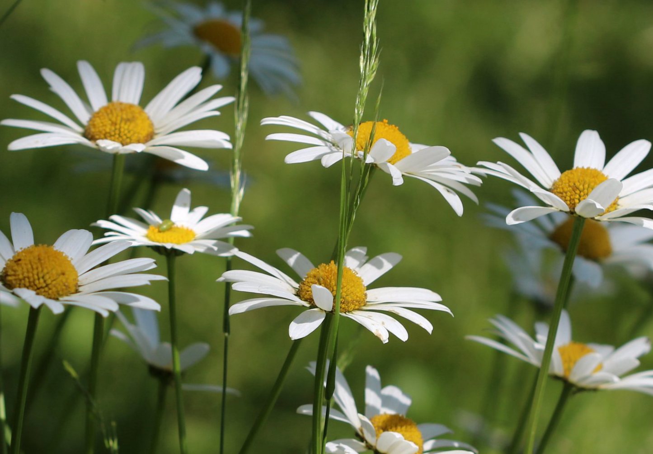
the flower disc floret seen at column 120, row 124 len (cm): 1.5
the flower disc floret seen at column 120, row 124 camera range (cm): 25.0
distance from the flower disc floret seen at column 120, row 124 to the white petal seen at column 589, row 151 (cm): 10.9
